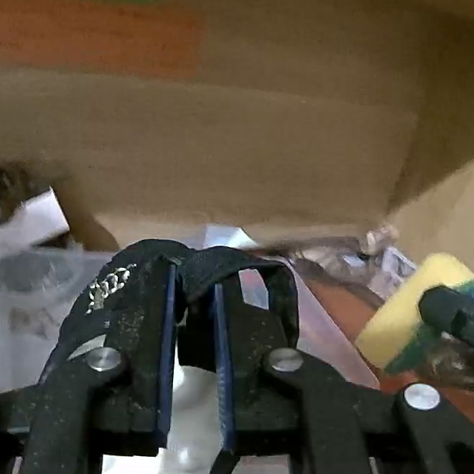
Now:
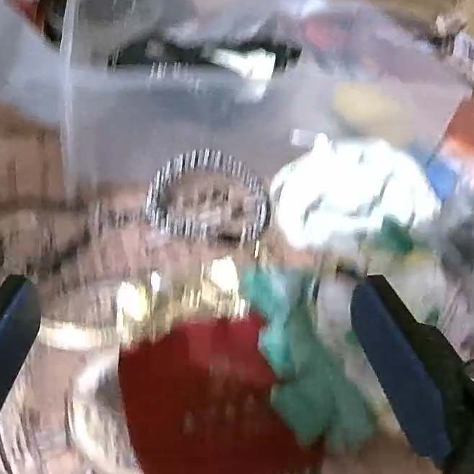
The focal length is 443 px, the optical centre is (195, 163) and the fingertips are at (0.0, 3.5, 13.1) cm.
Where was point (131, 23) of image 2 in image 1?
[49, 288]
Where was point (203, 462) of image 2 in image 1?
out of view
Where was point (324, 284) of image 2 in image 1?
out of view
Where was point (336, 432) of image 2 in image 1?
out of view
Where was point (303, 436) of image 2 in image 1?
out of view
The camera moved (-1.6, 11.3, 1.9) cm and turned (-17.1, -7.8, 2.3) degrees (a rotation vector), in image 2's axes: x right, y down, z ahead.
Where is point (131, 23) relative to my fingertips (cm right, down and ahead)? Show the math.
In image 1: (49, 288)
Lens distortion: too large to triangulate
Estimated depth ~ 34.7 cm
Right of the camera ~ -5.3 cm
Down from the camera ~ -11.4 cm
Offset = (right, down, depth) - fingertips = (-5.3, -11.4, 34.7) - (0.0, 3.5, 13.1) = (-5.3, -14.9, 21.6) cm
Between the fingers? no
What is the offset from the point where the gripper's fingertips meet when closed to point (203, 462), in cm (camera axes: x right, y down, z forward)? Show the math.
In image 1: out of view, so can't triangulate
Estimated depth ~ 12.7 cm
Right of the camera ~ 0.3 cm
Down from the camera ~ 10.3 cm
Offset = (right, down, depth) - fingertips = (0.3, 10.3, 12.7) - (0.0, 3.5, 13.1) = (0.3, 6.8, -0.4) cm
Between the fingers? no
